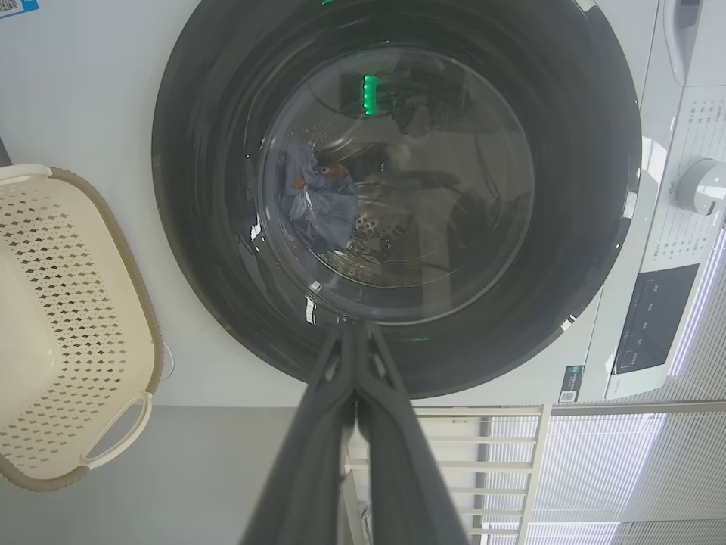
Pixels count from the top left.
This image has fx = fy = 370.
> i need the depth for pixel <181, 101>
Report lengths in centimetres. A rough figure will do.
36 cm.
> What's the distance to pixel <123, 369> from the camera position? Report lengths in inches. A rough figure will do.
19 in.
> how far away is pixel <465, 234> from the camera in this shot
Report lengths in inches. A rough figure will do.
17 in.
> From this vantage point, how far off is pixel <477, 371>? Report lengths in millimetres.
448 mm.
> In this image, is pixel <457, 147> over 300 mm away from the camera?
Yes.
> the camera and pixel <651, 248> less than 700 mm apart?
Yes.
